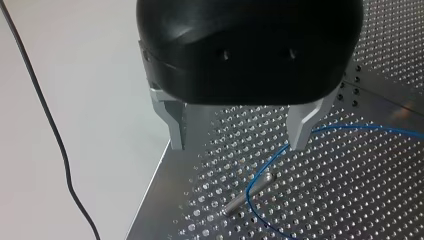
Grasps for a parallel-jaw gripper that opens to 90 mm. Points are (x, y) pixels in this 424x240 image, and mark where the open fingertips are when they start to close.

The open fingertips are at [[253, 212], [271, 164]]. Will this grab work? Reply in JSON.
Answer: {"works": true}

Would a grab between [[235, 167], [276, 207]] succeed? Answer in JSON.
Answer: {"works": true}

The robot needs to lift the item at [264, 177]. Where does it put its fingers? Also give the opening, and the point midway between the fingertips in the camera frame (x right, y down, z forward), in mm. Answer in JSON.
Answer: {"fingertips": [[245, 170], [269, 199]], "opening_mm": 38, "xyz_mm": [45, 59, 323]}

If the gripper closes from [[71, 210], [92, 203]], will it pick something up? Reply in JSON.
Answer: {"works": false, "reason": "slips"}

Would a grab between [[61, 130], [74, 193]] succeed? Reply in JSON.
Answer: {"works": false, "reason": "blocked"}

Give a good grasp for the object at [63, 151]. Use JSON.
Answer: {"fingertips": [[58, 177], [83, 170]]}

